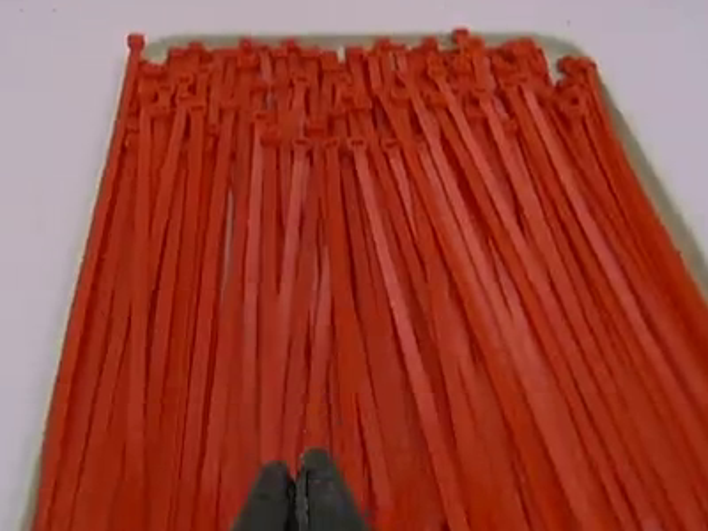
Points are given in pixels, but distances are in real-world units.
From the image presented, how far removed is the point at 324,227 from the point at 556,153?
0.404 feet

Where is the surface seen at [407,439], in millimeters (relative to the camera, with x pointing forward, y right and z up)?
(238, 18, -59)

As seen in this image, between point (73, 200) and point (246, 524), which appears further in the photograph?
point (73, 200)

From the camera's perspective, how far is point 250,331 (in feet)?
0.857

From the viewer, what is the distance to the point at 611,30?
445 millimetres

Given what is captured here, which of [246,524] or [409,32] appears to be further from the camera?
[409,32]

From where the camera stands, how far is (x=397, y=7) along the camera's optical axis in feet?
1.478

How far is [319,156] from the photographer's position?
1.074 ft

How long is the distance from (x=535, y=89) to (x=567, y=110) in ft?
0.071

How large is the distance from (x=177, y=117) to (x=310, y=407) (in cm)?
17.3

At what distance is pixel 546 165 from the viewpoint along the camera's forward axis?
0.333m

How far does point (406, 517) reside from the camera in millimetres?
221

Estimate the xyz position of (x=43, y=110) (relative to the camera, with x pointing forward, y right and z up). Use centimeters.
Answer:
(35.3, -16.6, 8.3)

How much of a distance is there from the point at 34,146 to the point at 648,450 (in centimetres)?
30.1

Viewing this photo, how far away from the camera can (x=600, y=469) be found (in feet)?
0.775

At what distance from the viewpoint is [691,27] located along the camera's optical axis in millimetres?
454

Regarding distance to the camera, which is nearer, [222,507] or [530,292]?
[222,507]

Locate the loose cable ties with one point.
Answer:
[422,323]
